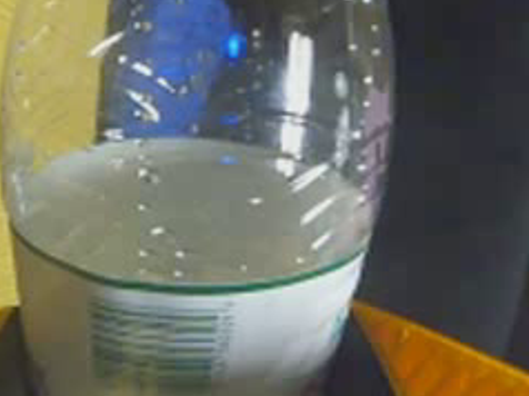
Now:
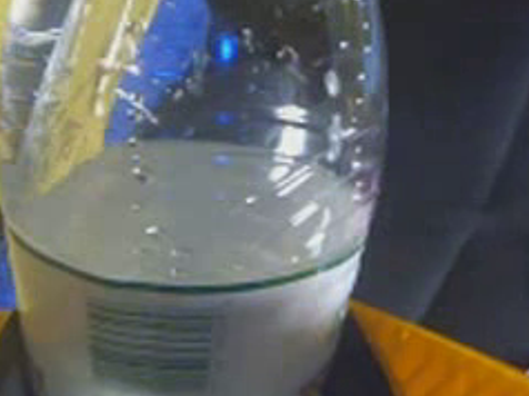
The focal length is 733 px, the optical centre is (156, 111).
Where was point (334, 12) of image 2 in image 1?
moved
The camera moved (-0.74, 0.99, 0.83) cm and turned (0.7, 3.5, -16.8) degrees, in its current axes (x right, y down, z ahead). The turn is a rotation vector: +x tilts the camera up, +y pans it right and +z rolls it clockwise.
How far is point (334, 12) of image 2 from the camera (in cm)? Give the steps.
Same point in image 1: it moved, so can't triangulate
Depth by eye ≈ 10.3 cm
